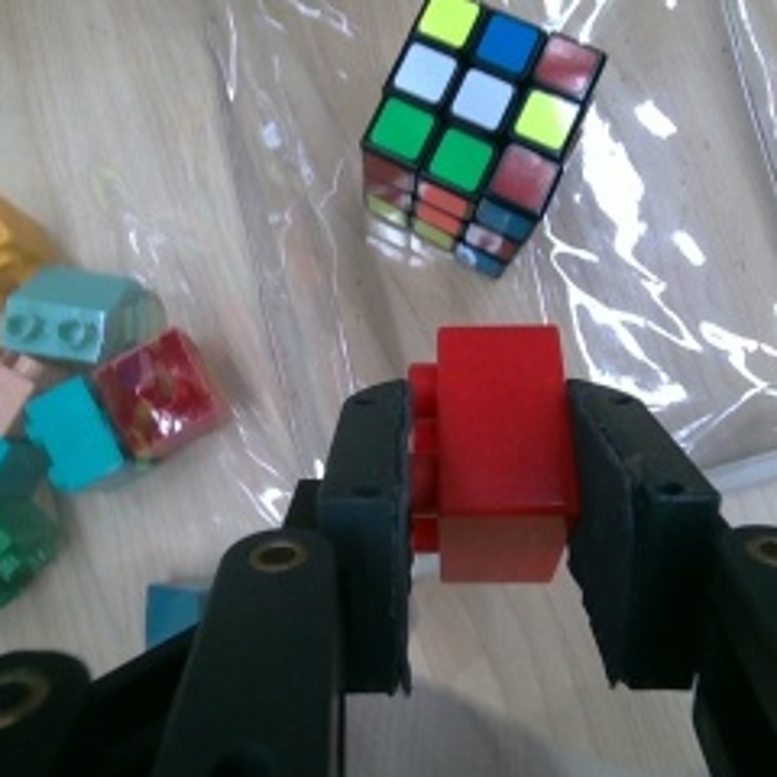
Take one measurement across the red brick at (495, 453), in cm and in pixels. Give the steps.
Real span ≈ 4.2 cm
Endpoints: (495, 325), (495, 581)
Apparent span = 581 − 325 = 256 px
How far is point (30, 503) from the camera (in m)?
0.232
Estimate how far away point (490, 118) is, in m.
0.200
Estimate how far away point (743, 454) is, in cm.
25.0
